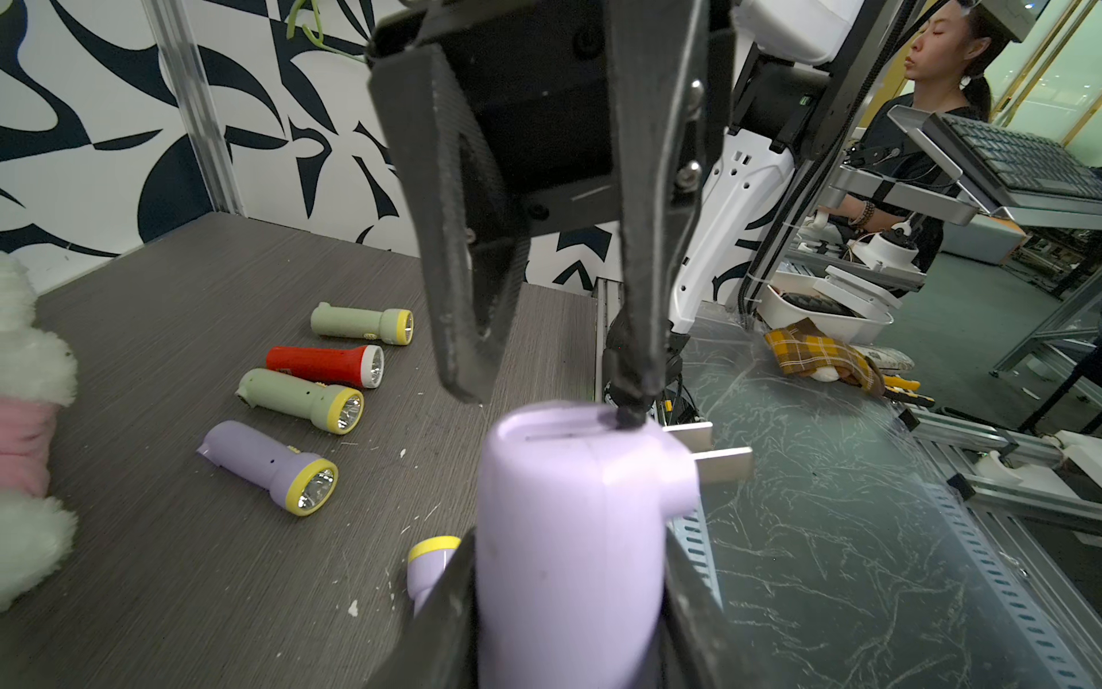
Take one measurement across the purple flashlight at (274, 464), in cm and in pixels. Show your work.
Actual size ~ 12.3 cm
Edges: (212, 428), (328, 497)
Apparent size = sqrt((328 - 212)**2 + (497 - 428)**2) = 135 px
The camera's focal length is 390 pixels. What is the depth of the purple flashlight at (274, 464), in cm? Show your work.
Depth = focal length * actual size / apparent size = 390 * 12.3 / 135 = 35.5 cm
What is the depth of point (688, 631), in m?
0.067
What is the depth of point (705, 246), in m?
0.403
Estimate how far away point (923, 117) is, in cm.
48.7
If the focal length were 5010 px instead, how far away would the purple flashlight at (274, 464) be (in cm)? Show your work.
Depth = focal length * actual size / apparent size = 5010 * 12.3 / 135 = 456.5 cm
